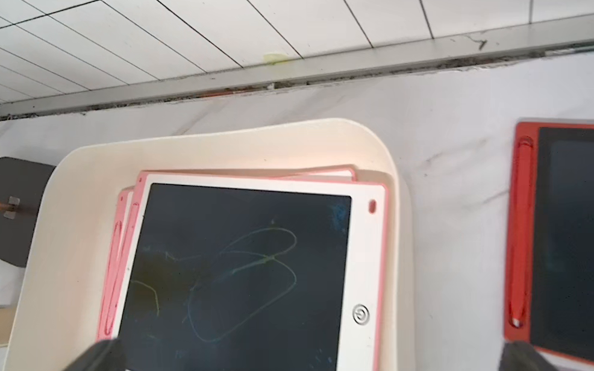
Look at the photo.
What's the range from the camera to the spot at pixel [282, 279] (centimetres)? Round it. approx. 35 centimetres
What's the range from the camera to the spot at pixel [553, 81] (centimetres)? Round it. approx. 29 centimetres
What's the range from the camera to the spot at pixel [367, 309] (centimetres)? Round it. approx. 31 centimetres
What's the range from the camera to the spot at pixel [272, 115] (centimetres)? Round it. approx. 41 centimetres
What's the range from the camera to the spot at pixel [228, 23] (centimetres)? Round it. approx. 36 centimetres
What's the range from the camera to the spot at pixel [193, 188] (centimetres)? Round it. approx. 42 centimetres
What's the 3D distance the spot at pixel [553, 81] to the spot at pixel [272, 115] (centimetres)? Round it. approx. 25 centimetres
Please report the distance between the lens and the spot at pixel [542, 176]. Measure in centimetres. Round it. approx. 28 centimetres
